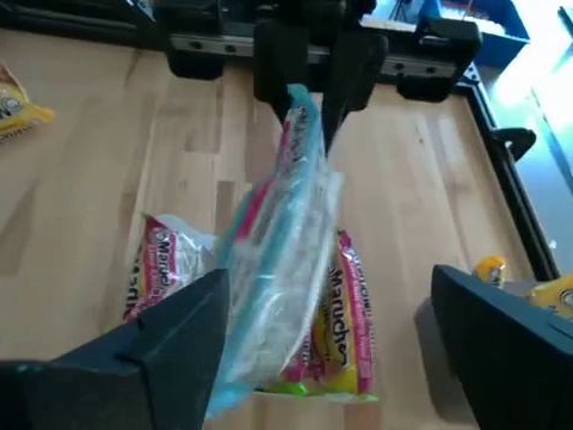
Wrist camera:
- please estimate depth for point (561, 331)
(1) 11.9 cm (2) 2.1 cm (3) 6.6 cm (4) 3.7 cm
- (3)
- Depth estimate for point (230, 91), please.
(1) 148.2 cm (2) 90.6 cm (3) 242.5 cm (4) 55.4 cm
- (4)
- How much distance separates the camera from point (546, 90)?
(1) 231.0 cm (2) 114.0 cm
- (1)
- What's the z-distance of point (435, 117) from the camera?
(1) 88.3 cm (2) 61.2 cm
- (2)
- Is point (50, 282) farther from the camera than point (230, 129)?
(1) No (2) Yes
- (1)
